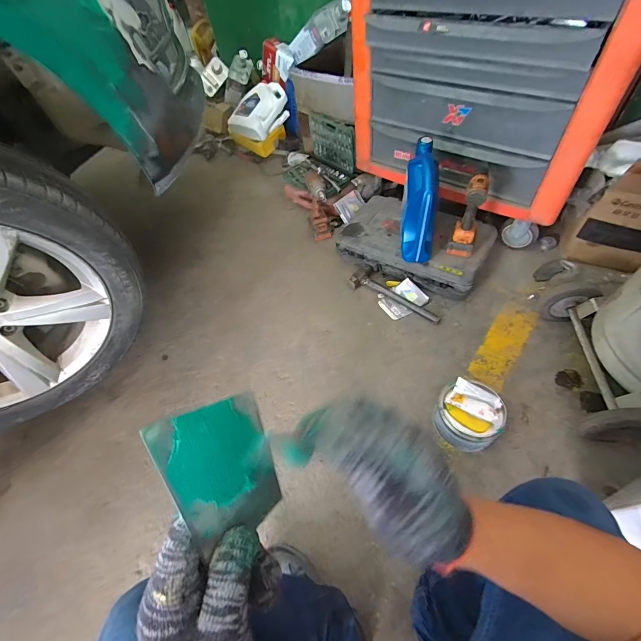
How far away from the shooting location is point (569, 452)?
0.772 m

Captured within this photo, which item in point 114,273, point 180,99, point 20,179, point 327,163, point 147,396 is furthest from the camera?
point 327,163

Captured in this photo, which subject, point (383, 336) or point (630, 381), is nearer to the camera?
point (630, 381)

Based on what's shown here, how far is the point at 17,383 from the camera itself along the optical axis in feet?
2.409

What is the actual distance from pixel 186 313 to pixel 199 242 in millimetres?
380

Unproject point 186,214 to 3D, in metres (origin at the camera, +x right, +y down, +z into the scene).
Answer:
(-0.624, -0.495, 1.531)

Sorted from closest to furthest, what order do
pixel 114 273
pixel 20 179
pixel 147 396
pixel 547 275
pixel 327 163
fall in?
pixel 20 179 < pixel 114 273 < pixel 147 396 < pixel 547 275 < pixel 327 163

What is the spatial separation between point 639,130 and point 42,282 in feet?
5.471

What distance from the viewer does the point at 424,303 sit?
110.8 centimetres

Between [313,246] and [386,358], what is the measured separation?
55.5cm

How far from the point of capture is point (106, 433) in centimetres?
94.7

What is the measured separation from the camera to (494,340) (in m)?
0.993

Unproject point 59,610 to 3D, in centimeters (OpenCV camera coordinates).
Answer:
(-53.6, 59.7, 67.7)

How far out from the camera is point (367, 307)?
44.62 inches

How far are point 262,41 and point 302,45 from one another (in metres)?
0.355

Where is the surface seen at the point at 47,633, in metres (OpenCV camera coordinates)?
(-0.549, 0.628, 0.661)

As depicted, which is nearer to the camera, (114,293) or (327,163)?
(114,293)

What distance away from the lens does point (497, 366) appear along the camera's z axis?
945mm

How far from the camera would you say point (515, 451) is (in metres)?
0.768

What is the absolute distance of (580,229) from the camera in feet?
3.606

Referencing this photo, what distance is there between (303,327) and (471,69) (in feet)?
2.852

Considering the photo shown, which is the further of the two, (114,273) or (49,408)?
(49,408)

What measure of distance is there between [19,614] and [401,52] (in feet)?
5.493
